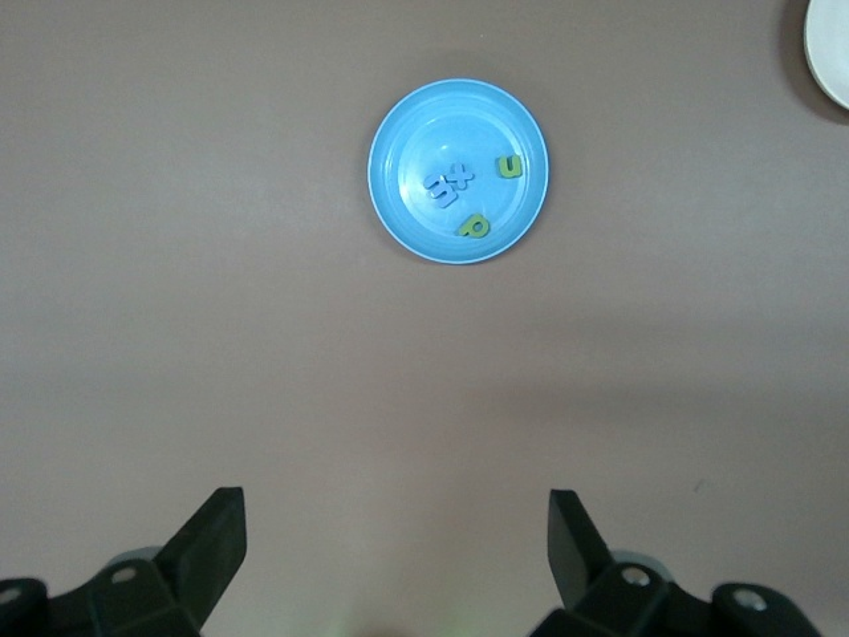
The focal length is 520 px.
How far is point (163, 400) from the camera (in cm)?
64.0
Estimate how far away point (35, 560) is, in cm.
67.7
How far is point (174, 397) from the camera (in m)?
0.639
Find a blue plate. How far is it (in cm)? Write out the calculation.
Position in the image: (458, 159)
Edges: (458, 80), (458, 263)
Size in the image = 263 - 80 = 183 px
Real size ≈ 19.9 cm
Distance from the camera = focal length * real size / size in the image = 520 * 19.9 / 183 = 56.5 cm
